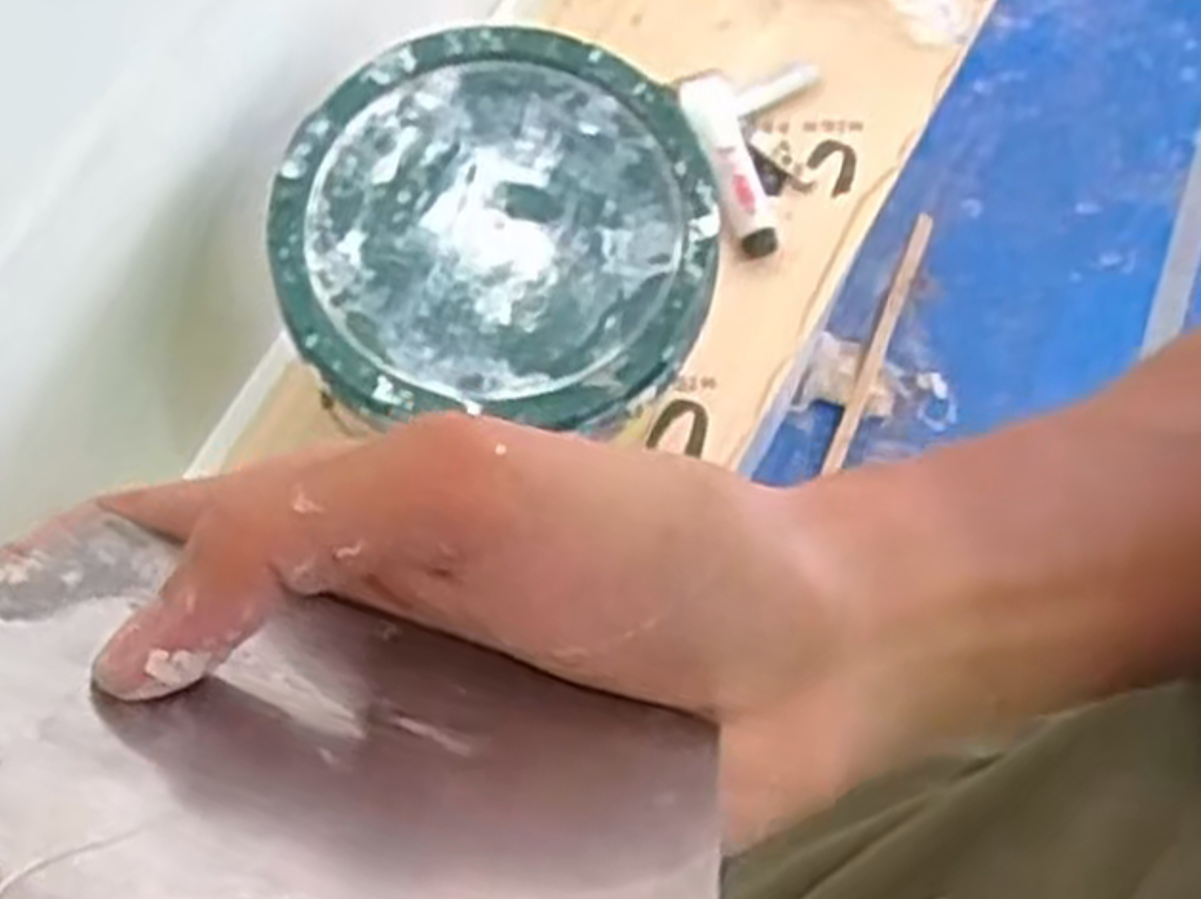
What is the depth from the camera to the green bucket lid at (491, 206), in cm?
98.9
